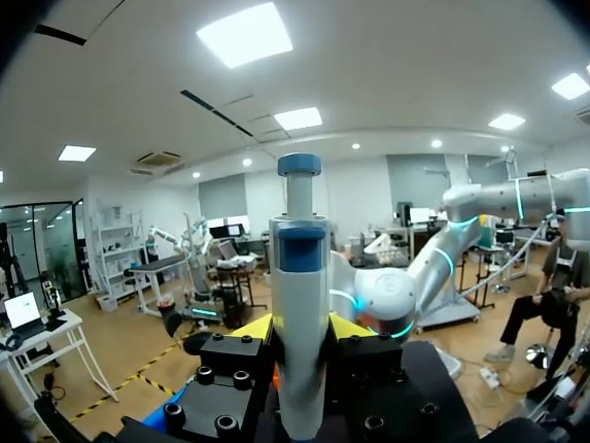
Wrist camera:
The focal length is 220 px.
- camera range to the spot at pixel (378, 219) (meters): 5.09
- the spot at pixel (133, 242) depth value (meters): 3.83
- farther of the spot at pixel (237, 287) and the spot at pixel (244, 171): spot at pixel (244, 171)
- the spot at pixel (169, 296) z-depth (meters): 2.54
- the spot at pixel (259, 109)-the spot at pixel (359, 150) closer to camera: spot at pixel (259, 109)
